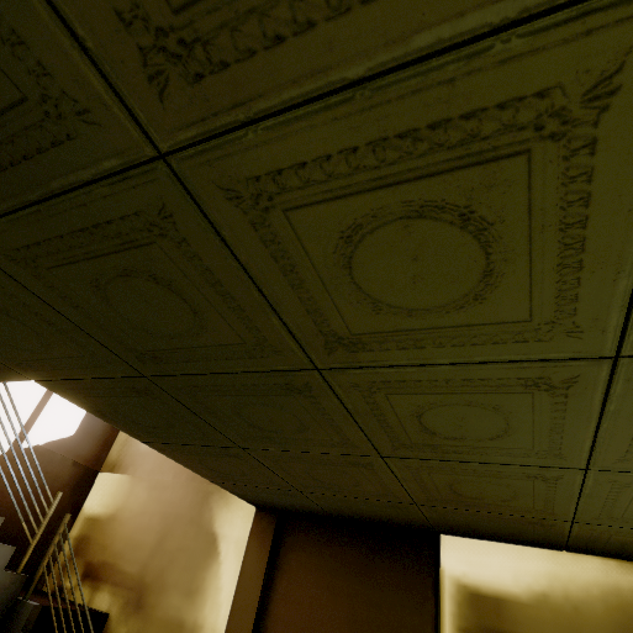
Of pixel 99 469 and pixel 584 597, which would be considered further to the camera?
pixel 99 469

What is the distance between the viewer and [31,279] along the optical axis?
1.50 m

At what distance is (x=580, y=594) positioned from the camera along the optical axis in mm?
3134

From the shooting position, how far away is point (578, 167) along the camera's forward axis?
80 cm

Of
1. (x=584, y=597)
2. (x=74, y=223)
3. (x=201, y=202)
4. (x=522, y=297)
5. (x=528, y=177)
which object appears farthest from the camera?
(x=584, y=597)

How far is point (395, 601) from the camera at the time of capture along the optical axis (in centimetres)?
353

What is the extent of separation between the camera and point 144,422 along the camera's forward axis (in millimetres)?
2705

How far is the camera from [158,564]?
180 inches

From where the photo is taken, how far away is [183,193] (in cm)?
102

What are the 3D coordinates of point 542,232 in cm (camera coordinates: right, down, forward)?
(52, -19, 93)

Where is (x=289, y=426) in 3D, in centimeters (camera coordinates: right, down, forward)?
(-16, 62, 223)

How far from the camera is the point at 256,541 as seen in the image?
427cm

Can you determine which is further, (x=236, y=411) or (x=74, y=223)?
(x=236, y=411)

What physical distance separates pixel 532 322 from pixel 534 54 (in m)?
0.74

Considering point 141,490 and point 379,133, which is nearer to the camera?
point 379,133

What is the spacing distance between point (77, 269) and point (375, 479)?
7.36 feet

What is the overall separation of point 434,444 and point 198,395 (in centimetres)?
127

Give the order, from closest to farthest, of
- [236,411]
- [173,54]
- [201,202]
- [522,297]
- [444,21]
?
1. [444,21]
2. [173,54]
3. [201,202]
4. [522,297]
5. [236,411]

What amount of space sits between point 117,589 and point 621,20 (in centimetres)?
609

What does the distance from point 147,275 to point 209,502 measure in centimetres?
432

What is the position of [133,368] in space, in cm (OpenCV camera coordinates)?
(-94, 27, 200)

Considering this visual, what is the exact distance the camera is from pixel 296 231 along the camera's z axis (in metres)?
1.06

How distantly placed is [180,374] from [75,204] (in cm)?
104
